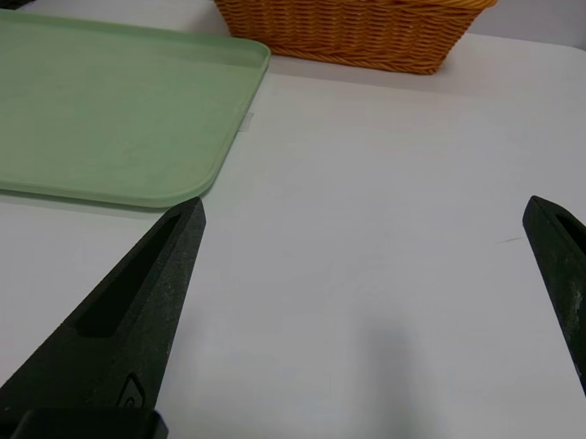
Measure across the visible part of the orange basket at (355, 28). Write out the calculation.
Physical size ≈ 23.9 cm
Opposite edges: (230, 34), (463, 34)
Size in pixels = 463 - 230 = 233 px
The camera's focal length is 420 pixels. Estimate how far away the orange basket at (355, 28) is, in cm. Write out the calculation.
Depth = focal length · physical size / size in pixels = 420 · 23.9 / 233 = 43.1 cm
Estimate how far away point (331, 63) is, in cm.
44.7
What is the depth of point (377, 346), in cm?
20.3
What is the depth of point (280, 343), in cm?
20.0
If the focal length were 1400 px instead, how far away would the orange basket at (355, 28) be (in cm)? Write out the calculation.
Depth = focal length · physical size / size in pixels = 1400 · 23.9 / 233 = 143.6 cm
